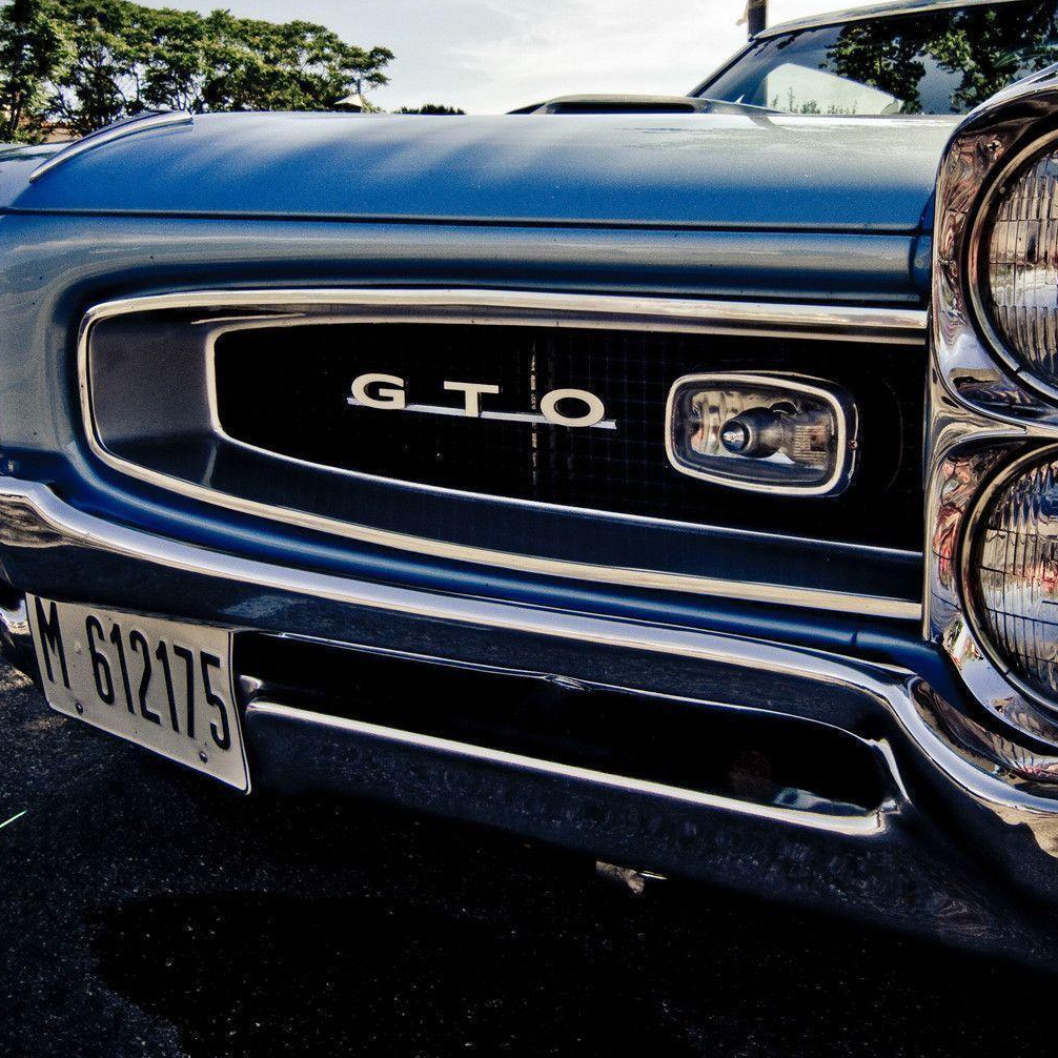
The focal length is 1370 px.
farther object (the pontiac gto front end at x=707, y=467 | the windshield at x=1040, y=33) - the windshield
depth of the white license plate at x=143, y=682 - 1.5 metres
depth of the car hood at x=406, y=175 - 1.5 metres
